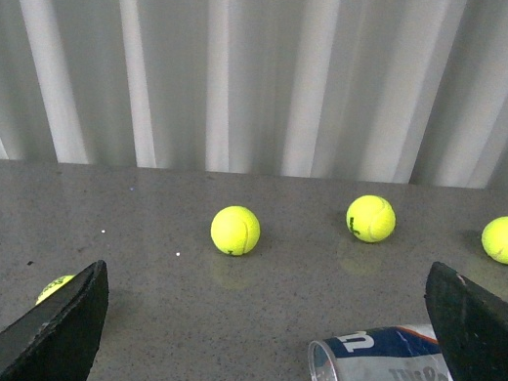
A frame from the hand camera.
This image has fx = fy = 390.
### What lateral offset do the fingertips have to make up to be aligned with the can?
11.6 cm to the right, roughly.

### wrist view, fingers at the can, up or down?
In the picture, down.

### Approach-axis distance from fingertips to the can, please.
Estimated 11.6 cm.

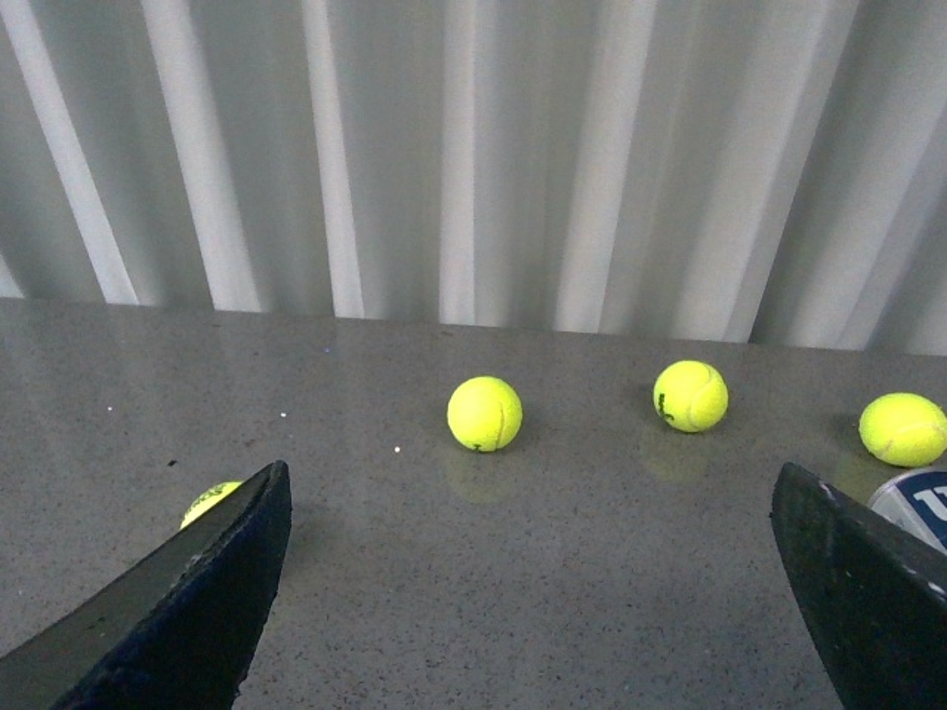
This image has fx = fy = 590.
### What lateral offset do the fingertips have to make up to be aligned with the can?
23.8 cm to the right, roughly.

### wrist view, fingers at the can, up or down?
In the picture, down.

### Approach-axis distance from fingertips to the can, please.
Estimated 16.9 cm.

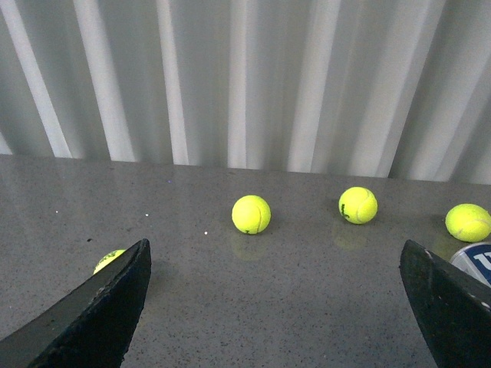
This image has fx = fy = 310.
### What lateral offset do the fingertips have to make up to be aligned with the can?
23.5 cm to the right, roughly.

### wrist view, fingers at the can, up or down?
In the picture, down.

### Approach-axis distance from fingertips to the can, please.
Estimated 16.6 cm.

